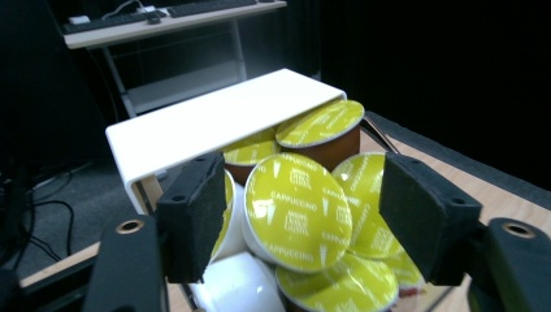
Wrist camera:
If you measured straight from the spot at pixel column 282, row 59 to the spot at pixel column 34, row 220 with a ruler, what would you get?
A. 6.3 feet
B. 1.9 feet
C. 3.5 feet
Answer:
A.
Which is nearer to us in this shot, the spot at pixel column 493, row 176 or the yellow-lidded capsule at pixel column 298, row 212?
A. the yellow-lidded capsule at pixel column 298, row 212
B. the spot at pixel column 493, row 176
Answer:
A.
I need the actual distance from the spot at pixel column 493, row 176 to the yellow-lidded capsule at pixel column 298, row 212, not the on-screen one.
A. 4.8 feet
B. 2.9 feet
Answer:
A.
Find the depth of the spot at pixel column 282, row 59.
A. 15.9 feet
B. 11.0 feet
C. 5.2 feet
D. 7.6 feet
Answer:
D.
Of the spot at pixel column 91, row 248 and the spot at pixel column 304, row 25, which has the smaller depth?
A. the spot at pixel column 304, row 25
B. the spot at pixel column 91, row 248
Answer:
B.
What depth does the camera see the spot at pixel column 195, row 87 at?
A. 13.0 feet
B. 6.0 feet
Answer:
B.
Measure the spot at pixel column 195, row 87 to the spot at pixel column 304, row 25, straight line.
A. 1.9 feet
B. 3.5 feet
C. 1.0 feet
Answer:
B.
